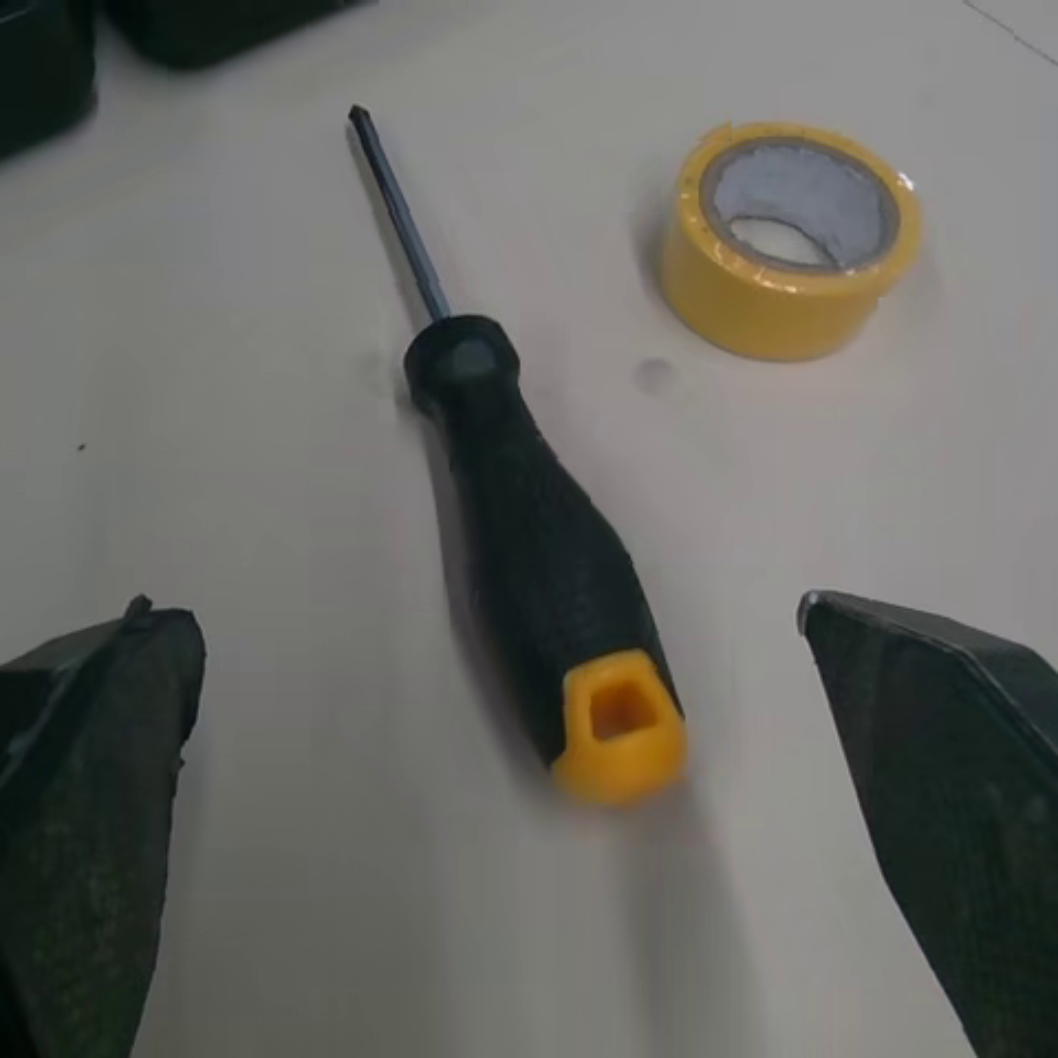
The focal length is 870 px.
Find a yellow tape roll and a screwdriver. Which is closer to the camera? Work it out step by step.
Yellow tape roll: at (765, 307), depth: about 16.0 cm
Screwdriver: at (554, 589), depth: about 12.2 cm
Compare the depths: 12.2 < 16.0
Closer to the camera: screwdriver
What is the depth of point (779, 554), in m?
0.149
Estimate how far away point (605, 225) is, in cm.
18.3
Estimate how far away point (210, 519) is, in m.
0.149
